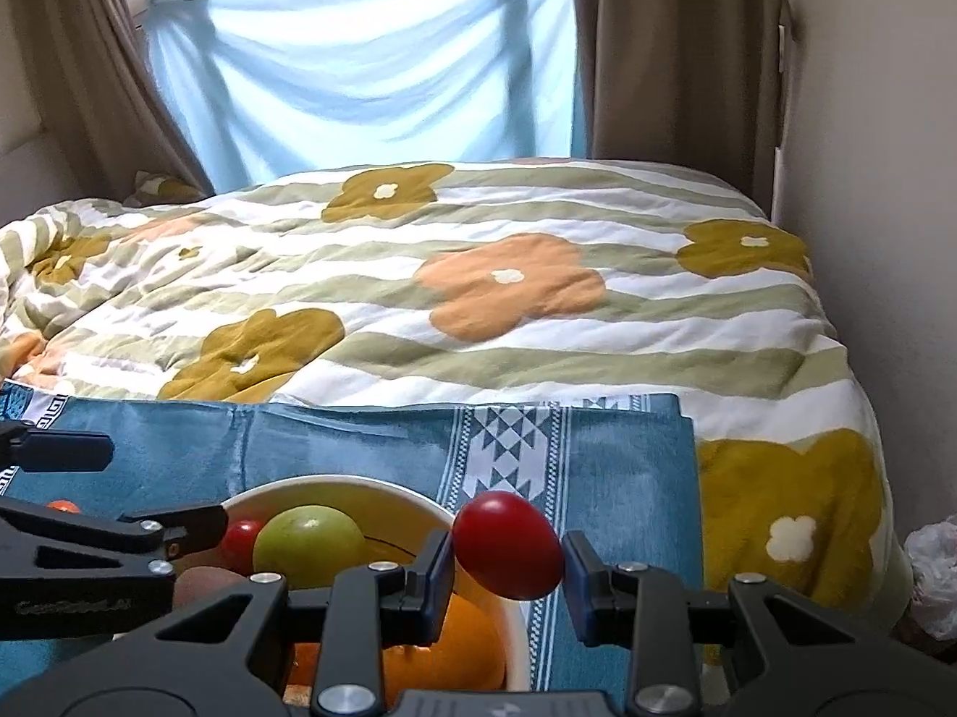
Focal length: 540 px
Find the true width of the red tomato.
approx. 3.1 centimetres
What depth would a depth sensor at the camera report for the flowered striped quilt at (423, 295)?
approx. 77.4 centimetres
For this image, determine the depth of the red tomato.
approx. 13.0 centimetres
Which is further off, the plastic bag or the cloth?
the plastic bag
